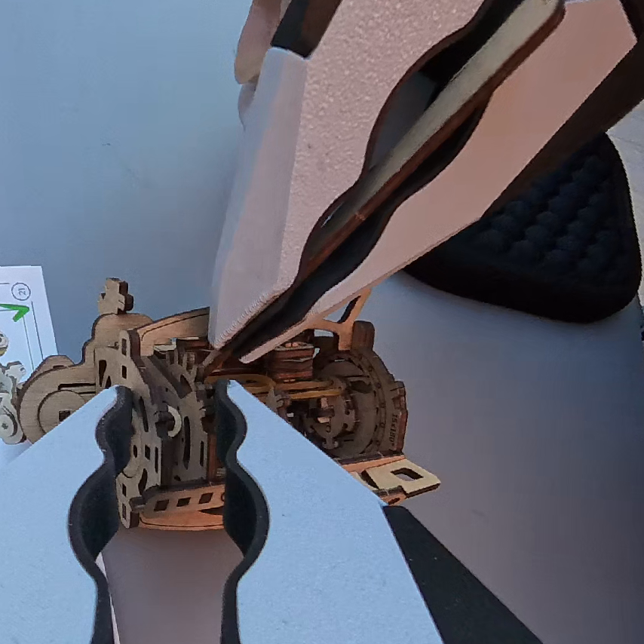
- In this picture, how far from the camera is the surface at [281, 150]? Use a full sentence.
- In this image, the depth of the surface at [281, 150] is roughly 13.0cm.
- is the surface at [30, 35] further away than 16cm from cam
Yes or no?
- yes
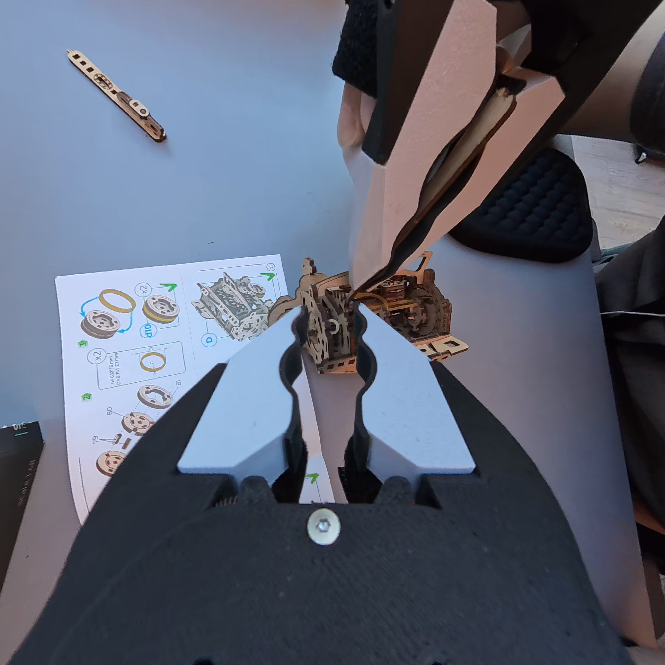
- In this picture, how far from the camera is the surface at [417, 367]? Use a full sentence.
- In this image, the depth of the surface at [417, 367] is roughly 9.2cm.
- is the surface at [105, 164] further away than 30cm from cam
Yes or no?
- no
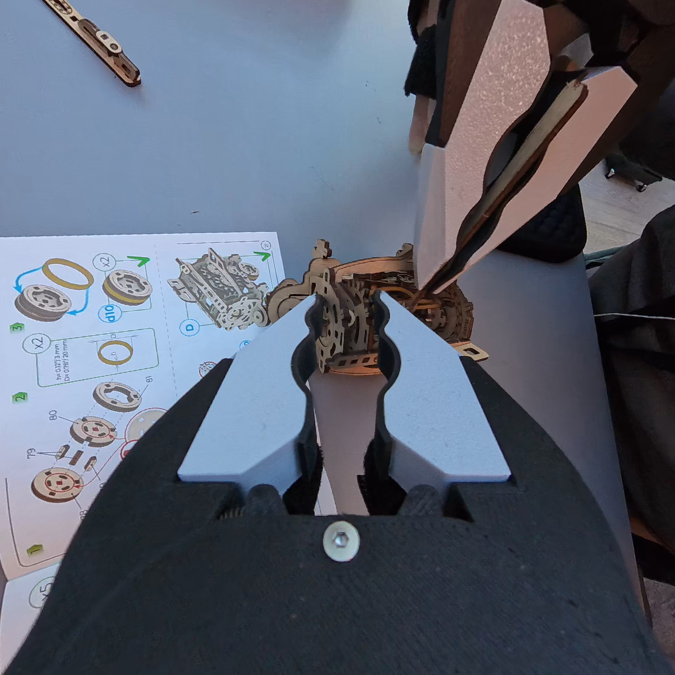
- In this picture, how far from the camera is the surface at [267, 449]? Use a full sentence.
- In this image, the depth of the surface at [267, 449] is roughly 7.0cm.
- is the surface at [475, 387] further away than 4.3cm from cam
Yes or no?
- yes
